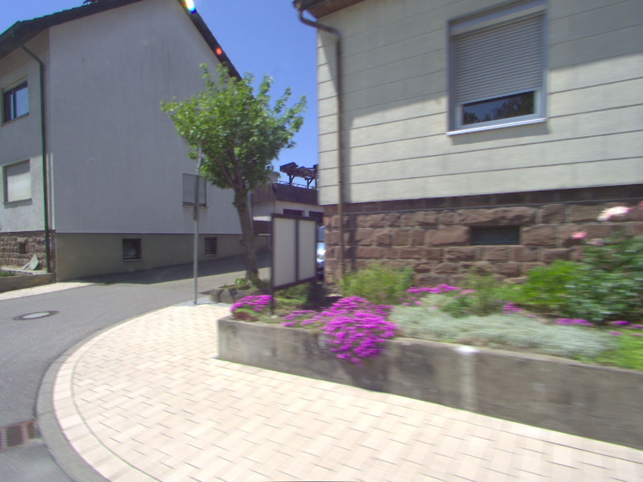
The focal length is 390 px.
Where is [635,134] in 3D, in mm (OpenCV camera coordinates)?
(3523, -1151, 4548)

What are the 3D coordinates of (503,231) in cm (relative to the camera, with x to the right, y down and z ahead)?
(253, -12, 556)

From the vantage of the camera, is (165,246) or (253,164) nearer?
(253,164)

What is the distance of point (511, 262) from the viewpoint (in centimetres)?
527

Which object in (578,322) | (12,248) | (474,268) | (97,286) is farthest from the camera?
(12,248)

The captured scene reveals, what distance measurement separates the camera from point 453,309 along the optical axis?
3.98 metres

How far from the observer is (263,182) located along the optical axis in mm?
8926

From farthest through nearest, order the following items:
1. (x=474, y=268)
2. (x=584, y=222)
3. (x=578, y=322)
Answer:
(x=584, y=222), (x=474, y=268), (x=578, y=322)

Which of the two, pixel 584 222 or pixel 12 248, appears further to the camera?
pixel 12 248

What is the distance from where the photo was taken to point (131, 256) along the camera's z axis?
14.5m

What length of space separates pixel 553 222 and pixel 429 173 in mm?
1691

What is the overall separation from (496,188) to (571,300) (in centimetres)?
190

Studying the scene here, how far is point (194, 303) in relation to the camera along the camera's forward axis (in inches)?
317

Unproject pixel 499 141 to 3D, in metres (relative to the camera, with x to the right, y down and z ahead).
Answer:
(2.34, -1.26, 5.29)

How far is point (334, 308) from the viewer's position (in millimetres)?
4773

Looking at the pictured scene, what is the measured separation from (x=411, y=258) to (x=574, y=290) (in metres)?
2.48

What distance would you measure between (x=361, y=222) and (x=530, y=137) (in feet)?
8.48

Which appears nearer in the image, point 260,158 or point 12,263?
point 260,158

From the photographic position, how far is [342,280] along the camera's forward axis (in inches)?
214

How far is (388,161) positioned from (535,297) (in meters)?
2.85

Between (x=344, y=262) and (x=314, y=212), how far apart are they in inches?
921

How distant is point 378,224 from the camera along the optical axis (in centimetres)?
627

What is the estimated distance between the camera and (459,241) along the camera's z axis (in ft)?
18.3
